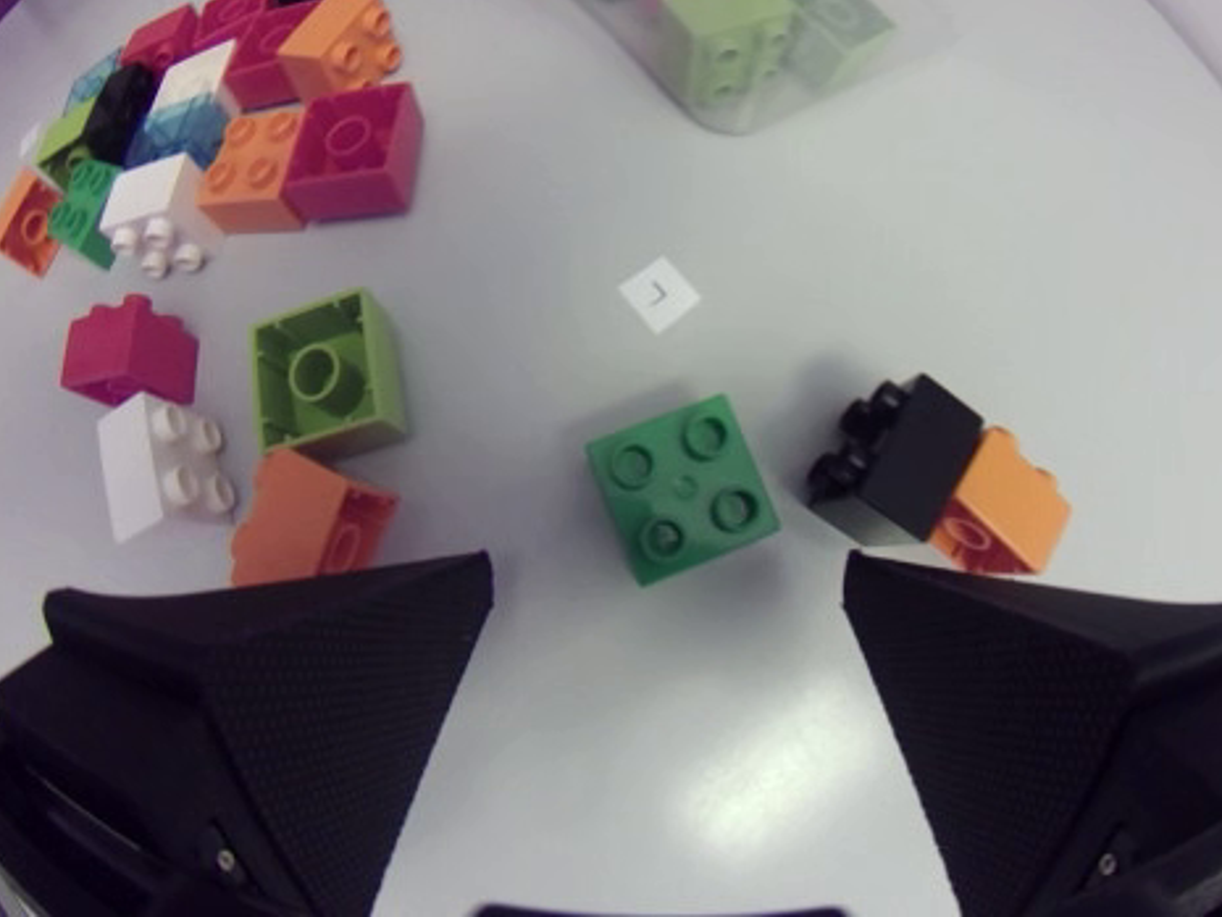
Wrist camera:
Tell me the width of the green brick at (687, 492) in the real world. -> 3.1cm
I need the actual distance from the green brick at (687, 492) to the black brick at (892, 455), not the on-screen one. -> 4.2cm
